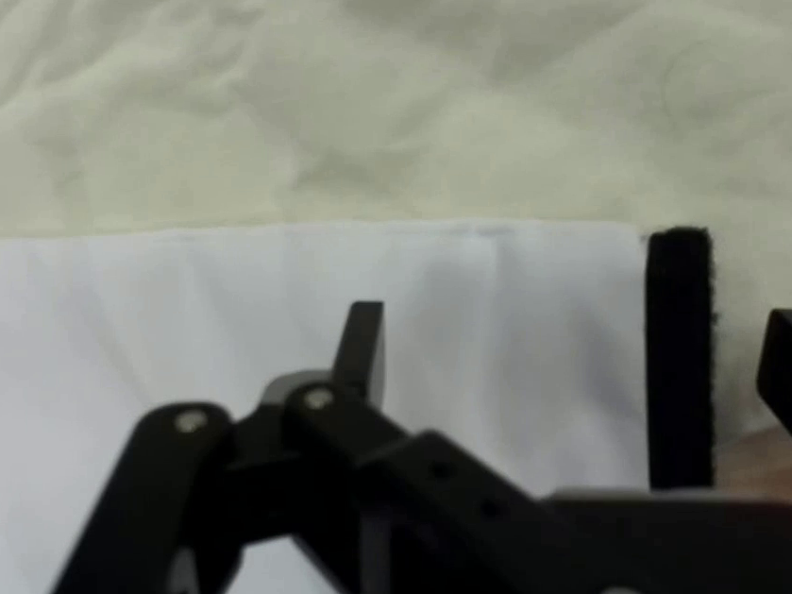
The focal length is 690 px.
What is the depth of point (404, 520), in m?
0.087
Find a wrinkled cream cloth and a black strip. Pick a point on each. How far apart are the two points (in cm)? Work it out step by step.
Wrinkled cream cloth: pixel (451, 89), depth: about 18.5 cm
Black strip: pixel (681, 358), depth: about 16.3 cm
Gap in the image plane: about 8.7 cm
Depth gap = 18.5 - 16.3 = 2.2 cm
Distance = sqrt(gap in the image plane^2 + depth gap^2) = sqrt(8.7^2 + 2.2^2) = 9.0 cm
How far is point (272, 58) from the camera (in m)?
0.195
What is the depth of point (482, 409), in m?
0.185
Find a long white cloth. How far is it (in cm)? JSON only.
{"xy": [243, 325], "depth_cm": 20.1}
